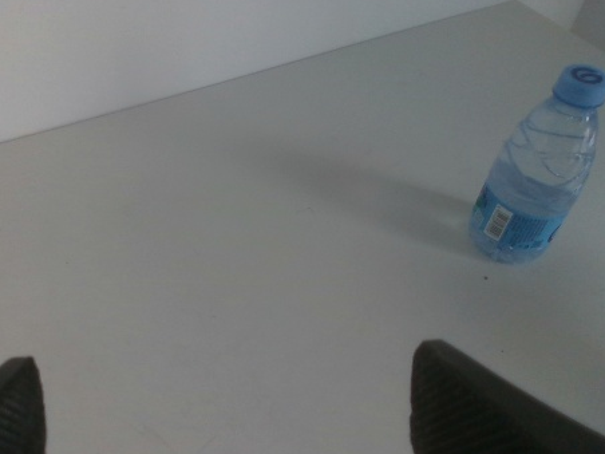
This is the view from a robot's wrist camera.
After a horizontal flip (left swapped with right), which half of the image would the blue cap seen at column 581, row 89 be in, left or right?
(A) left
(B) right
(A)
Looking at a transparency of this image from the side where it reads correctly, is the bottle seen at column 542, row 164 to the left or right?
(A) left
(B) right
(B)
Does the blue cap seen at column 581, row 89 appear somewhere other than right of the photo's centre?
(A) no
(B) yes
(A)
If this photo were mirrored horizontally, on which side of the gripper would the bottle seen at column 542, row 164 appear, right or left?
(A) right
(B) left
(B)
